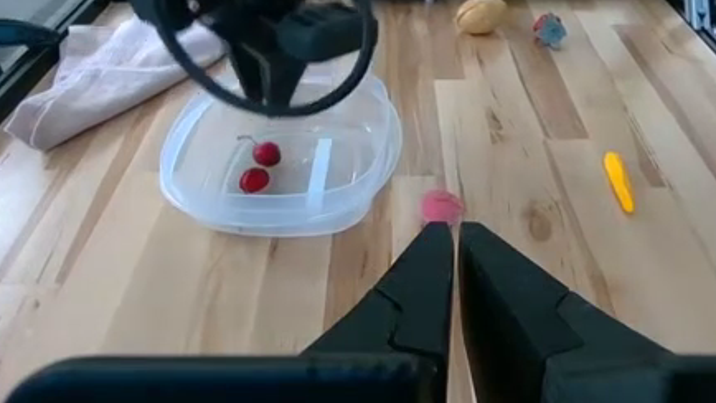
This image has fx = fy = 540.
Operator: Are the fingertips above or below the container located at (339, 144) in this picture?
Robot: Below
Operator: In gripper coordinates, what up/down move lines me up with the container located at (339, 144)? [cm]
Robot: Down: 9 cm
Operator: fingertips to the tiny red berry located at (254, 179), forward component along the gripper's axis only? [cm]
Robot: 30 cm
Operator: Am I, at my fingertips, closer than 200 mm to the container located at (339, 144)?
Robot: No
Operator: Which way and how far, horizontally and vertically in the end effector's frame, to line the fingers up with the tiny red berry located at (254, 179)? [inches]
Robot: Left: 5 in, down: 4 in
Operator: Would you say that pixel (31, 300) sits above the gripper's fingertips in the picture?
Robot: No
